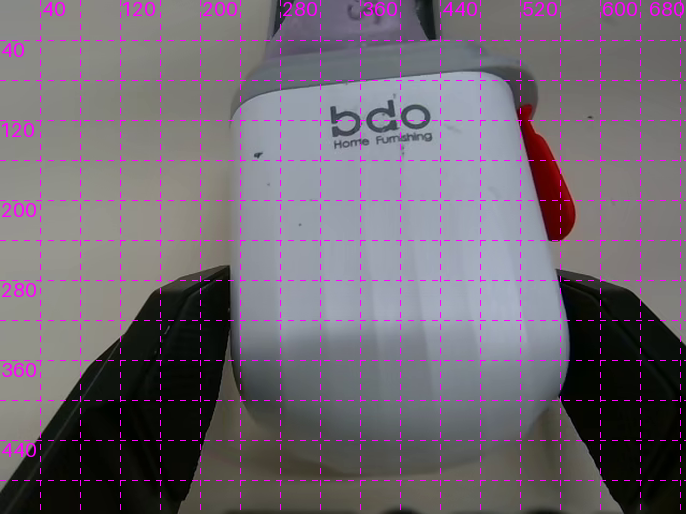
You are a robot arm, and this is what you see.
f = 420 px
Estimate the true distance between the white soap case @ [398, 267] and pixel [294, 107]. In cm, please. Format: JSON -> {"estimate_cm": 4.1}
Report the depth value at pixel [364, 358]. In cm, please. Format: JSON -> {"estimate_cm": 6.8}
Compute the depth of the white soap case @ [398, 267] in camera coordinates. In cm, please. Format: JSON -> {"estimate_cm": 7.2}
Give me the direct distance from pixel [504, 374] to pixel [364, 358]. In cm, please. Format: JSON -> {"estimate_cm": 2.2}
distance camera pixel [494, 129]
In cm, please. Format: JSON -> {"estimate_cm": 8.3}
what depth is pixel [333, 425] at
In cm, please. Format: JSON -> {"estimate_cm": 6.7}
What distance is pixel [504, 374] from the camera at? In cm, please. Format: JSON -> {"estimate_cm": 6.7}
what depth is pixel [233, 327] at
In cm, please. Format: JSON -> {"estimate_cm": 7.3}
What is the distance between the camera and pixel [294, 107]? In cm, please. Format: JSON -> {"estimate_cm": 8.7}
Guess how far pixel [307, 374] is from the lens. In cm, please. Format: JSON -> {"estimate_cm": 6.8}
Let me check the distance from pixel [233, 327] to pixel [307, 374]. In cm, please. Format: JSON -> {"estimate_cm": 1.6}
